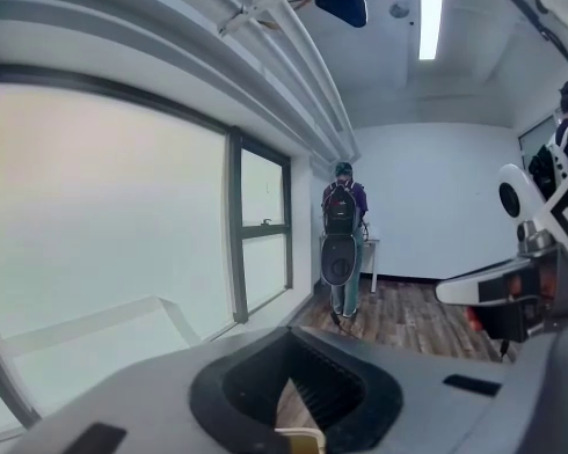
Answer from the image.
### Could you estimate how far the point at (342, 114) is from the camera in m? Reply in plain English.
Close to 1.53 metres.

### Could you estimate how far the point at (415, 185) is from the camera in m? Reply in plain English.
Close to 2.26 metres.

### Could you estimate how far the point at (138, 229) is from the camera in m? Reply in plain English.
Close to 0.83 metres.

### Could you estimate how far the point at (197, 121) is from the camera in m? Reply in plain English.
Close to 1.11 metres.

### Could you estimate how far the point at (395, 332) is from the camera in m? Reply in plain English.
Close to 1.25 metres.

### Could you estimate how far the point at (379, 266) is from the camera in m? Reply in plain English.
Close to 2.58 metres.

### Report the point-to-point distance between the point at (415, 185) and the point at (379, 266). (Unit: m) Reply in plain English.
Roughly 1.39 metres in a straight line.

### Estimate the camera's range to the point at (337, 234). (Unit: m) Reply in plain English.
1.57 metres.

